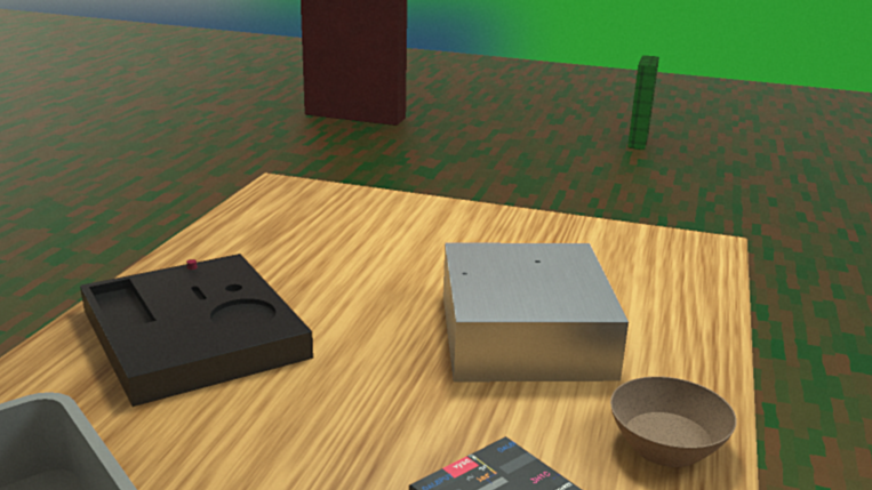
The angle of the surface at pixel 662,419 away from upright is 90°.
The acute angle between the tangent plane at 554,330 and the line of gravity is 0°.
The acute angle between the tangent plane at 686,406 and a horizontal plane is 57°.
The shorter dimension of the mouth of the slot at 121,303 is 34 mm.
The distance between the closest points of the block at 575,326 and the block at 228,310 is 110 mm.
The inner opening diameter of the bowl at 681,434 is 83 mm.
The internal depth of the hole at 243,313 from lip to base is 5 mm.
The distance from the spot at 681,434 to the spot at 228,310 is 374 mm.
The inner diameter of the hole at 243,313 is 52 mm.
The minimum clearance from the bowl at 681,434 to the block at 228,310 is 238 mm.
